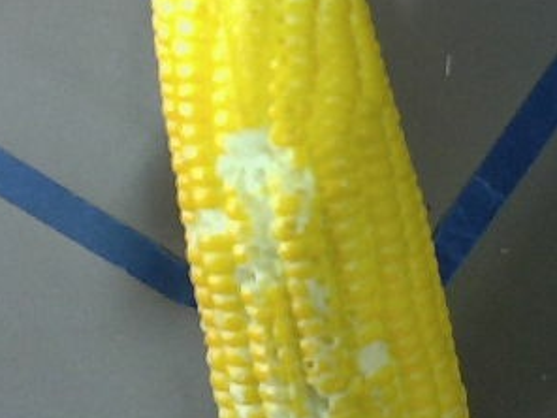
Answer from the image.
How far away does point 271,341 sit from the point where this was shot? About 6.5 inches from the camera.
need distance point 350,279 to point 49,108 Somewhere around 3.4 inches.
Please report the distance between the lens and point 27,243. Roughly 8.4 inches.
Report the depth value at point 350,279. I'd estimate 6.4 inches.
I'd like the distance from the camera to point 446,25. 7.6 inches from the camera.
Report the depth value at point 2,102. The depth is 8.0 inches.
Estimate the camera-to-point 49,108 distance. Estimated at 8.0 inches.
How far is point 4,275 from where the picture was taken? About 8.5 inches.
